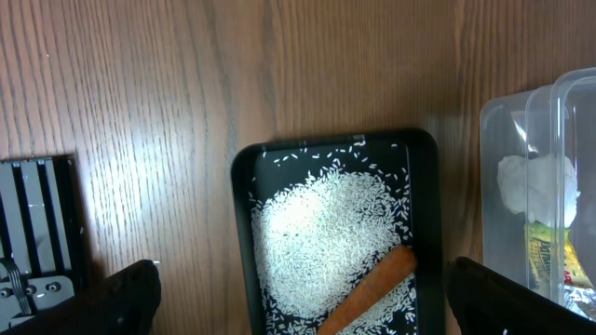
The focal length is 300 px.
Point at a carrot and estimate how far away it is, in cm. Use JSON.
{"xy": [396, 265], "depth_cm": 30.0}
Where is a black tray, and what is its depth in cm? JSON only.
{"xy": [413, 154], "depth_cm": 30.7}
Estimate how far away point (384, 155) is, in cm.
30.9
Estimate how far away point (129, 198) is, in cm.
28.9
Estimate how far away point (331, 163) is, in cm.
30.4
